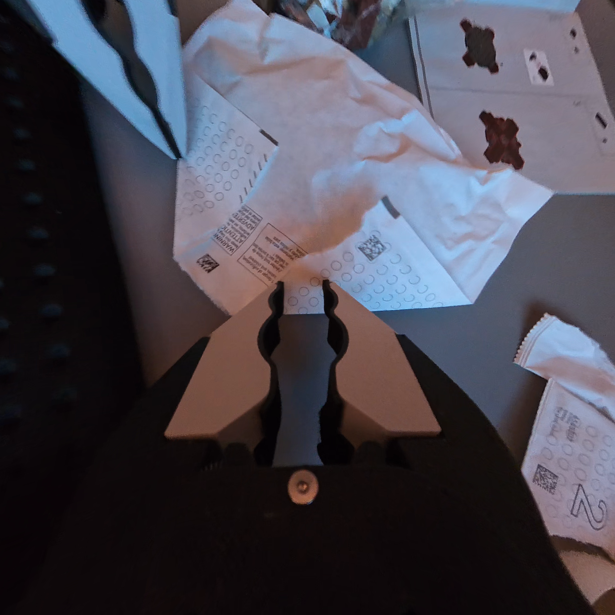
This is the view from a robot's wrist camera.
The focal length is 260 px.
Say which is nearer to the lens: the instruction sheet at pixel (515, 100) or point (423, 415).
Point (423, 415)

Relative to point (240, 82), how far back does point (517, 133) sit?
4.7 cm

Work out how far the bag at pixel (332, 133) is from the camera's viewpoint.
15.2 cm

Give me the depth of point (519, 43).
23.4 cm

In terms of distance to the camera, which is greater: point (416, 115) or point (466, 130)?
Point (466, 130)

Can you estimate how far the instruction sheet at pixel (515, 100) is from the bag at pixel (332, 133)?
19.0 cm

From point (125, 183), how far is point (240, 82)?
9.9 cm

